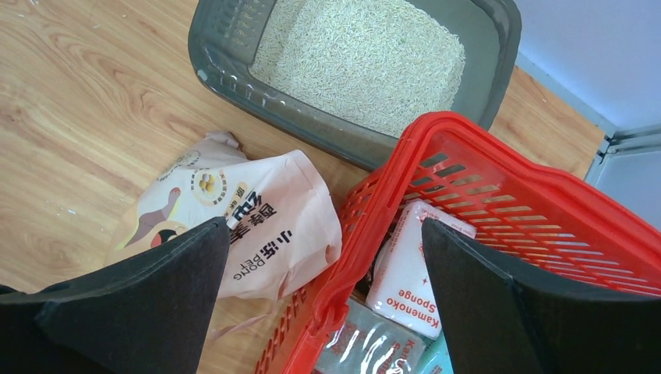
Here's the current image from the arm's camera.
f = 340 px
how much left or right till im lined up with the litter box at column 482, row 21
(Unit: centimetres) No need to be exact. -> 21 centimeters right
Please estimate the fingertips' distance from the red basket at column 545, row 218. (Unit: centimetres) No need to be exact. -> 21 centimeters
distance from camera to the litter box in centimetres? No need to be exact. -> 43 centimeters
